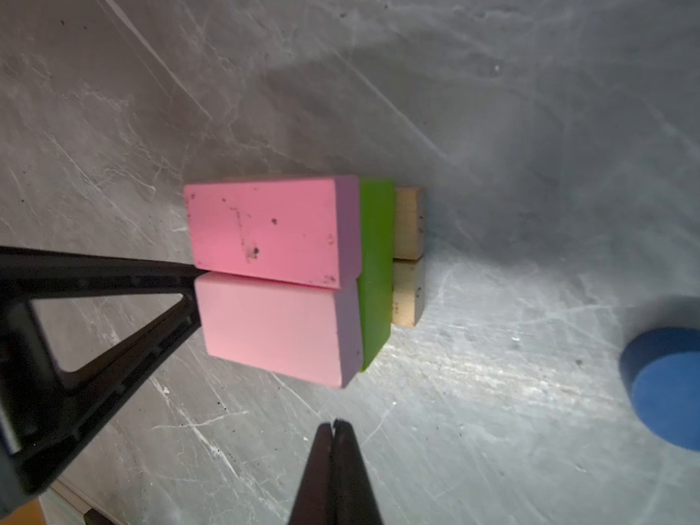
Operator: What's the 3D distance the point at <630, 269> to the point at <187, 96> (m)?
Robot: 0.21 m.
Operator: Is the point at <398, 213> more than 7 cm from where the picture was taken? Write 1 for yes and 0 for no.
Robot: 1
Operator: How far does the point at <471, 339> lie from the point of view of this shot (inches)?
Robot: 5 in.
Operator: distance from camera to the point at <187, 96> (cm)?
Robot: 18 cm.
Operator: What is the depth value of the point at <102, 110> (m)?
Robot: 0.21 m.
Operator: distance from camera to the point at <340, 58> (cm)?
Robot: 13 cm.
